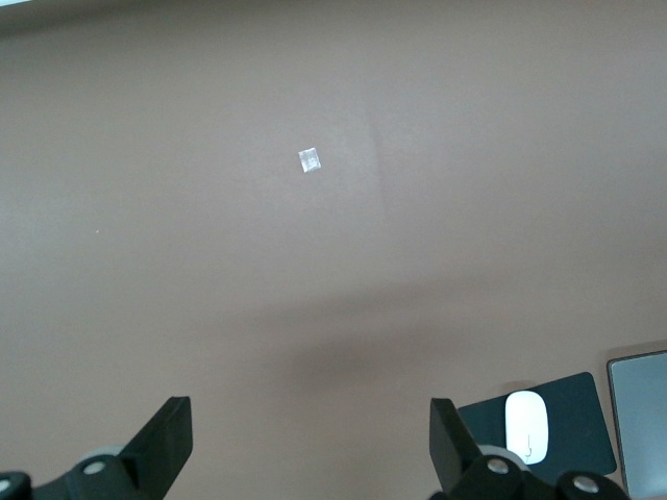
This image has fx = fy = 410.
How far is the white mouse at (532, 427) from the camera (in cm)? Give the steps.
True span ~ 5.8 cm
Endpoints: (505, 427), (547, 427)
Apparent span = 547 - 505 = 42 px
Distance from the camera = focal length * true span / apparent span = 410 * 5.8 / 42 = 56.6 cm
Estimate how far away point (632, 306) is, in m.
0.57
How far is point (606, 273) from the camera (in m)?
0.57
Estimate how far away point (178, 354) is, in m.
0.60
